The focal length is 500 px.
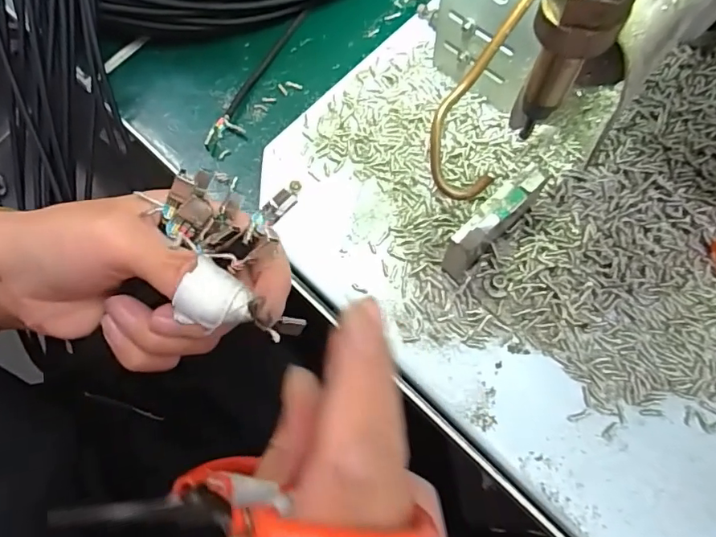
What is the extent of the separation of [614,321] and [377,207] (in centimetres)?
12.0

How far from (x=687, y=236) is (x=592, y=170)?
0.167ft

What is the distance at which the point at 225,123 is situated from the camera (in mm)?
290

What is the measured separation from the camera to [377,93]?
0.918 ft

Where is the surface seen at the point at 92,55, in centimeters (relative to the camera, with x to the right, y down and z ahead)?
(-16.1, -12.9, 29.3)

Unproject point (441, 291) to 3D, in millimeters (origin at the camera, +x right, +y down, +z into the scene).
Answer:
(39, 11, 241)

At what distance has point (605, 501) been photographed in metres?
0.211

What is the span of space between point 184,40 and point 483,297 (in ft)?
0.796

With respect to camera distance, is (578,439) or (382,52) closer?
(578,439)

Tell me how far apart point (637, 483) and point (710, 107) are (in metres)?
0.186

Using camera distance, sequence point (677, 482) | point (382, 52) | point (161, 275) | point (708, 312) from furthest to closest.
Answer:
point (382, 52) > point (708, 312) > point (677, 482) > point (161, 275)

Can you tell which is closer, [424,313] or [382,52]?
[424,313]

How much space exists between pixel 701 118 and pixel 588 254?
98 millimetres

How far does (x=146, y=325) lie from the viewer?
0.187 metres

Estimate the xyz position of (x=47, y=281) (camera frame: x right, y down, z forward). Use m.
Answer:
(-0.117, 0.005, 0.181)

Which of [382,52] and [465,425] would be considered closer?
[465,425]

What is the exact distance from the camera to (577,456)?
21.7cm

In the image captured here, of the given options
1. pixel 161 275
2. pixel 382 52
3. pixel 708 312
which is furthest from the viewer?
pixel 382 52

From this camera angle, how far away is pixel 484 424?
0.727 ft

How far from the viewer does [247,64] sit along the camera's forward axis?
0.310m

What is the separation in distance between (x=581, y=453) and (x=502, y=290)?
75 mm

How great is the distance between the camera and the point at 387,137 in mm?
270

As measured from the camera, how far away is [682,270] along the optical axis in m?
0.238
